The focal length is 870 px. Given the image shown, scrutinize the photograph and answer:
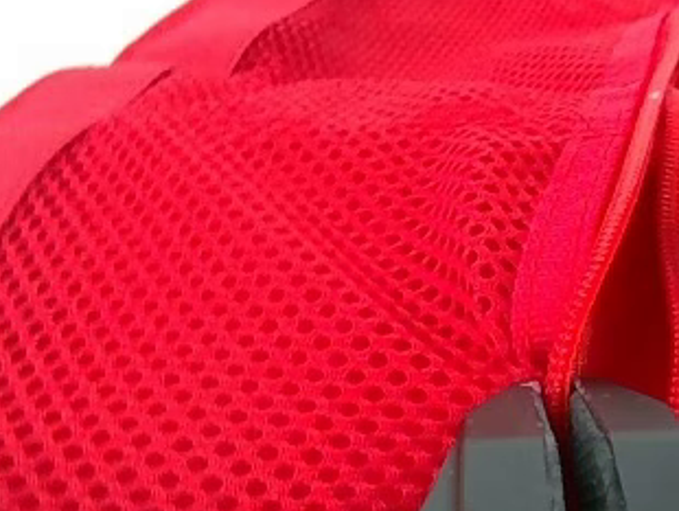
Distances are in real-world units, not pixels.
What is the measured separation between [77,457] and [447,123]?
7.8cm

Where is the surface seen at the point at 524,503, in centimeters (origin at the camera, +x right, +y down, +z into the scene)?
(1.4, 1.9, 6.4)

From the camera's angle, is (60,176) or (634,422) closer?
(634,422)

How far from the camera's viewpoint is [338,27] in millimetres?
211

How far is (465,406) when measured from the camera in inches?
4.13

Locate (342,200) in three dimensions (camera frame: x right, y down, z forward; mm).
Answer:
(1, -8, 137)

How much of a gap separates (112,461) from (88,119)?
72 mm

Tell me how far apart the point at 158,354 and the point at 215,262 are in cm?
1.8

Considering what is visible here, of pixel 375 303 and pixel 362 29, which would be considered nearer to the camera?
pixel 375 303

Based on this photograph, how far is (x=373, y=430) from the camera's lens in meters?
0.11

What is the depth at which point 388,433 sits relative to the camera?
4.17 inches

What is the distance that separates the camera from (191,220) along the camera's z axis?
139 millimetres

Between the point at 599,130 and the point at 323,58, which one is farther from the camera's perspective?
the point at 323,58

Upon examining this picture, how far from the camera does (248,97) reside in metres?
0.16

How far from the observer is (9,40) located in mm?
214

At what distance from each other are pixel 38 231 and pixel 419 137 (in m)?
0.06

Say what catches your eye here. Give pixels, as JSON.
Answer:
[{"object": "mesh pocket", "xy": [279, 303]}]

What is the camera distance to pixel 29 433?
0.374 feet
